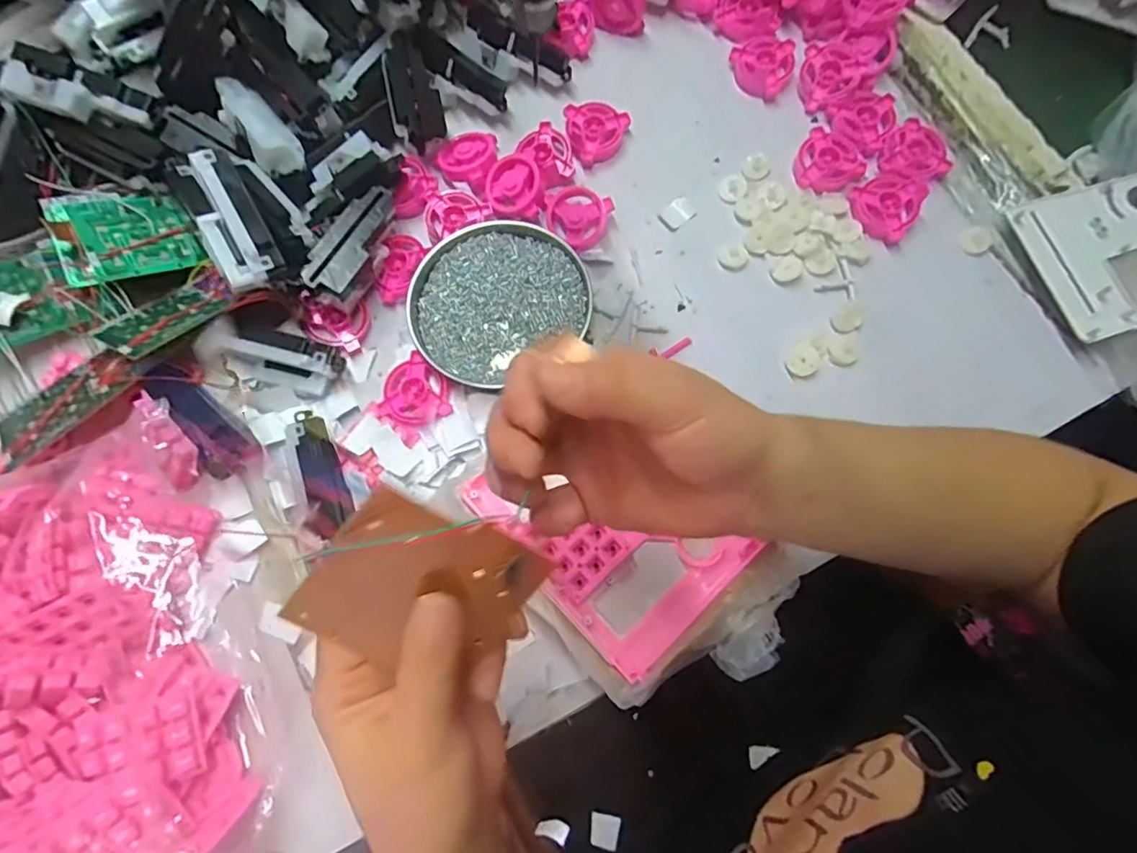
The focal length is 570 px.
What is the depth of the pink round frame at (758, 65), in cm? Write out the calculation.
Edges: (729, 63), (795, 63)
Real span ≈ 5.7 cm
Span in the image = 795 − 729 = 66 px
Distance = focal length × real span ÷ span in the image = 570 × 5.7 ÷ 66 = 49.2 cm
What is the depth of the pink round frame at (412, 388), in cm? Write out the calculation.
Edges: (433, 368), (383, 421)
Real span ≈ 5.4 cm
Span in the image = √((433 − 383)² + (421 − 368)²) = 73 px
Distance = focal length × real span ÷ span in the image = 570 × 5.4 ÷ 73 = 42.2 cm
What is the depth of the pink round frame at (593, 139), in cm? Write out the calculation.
Edges: (565, 124), (630, 124)
Real span ≈ 5.5 cm
Span in the image = 630 − 565 = 65 px
Distance = focal length × real span ÷ span in the image = 570 × 5.5 ÷ 65 = 48.2 cm
